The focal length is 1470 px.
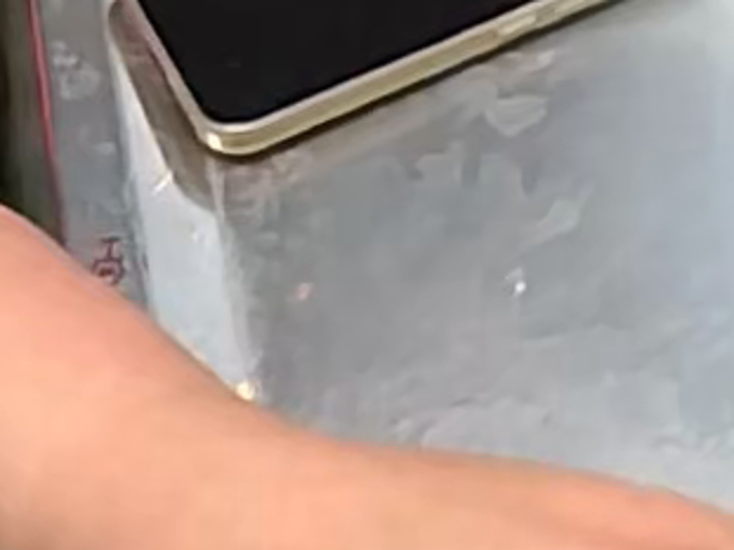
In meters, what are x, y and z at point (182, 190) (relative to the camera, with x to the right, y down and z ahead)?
(-0.047, -0.022, 0.377)

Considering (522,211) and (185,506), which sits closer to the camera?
(185,506)

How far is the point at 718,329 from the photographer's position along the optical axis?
0.343 metres

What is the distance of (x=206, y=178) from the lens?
38.0cm

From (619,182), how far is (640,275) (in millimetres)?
27

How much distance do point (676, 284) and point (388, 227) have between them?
0.072 m

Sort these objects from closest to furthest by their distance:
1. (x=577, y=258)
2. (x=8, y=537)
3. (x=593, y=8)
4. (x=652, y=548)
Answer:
(x=652, y=548) → (x=8, y=537) → (x=577, y=258) → (x=593, y=8)

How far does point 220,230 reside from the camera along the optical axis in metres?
0.370

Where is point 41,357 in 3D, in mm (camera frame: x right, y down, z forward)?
(-50, 13, 225)

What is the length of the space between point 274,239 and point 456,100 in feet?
0.208

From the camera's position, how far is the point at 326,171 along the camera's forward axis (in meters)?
0.381

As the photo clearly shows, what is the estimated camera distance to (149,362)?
227 millimetres

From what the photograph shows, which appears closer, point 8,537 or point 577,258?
point 8,537

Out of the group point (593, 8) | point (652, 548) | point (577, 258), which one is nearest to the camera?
point (652, 548)

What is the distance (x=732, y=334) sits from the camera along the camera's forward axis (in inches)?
13.48

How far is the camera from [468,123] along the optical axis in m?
0.383

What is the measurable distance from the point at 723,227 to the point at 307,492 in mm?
193

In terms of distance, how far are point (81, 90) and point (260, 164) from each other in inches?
2.07

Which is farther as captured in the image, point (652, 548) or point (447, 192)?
point (447, 192)

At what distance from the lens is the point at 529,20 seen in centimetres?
39.0

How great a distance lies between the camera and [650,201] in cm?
36.2

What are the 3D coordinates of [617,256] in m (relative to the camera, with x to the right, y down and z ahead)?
(0.061, -0.005, 0.356)
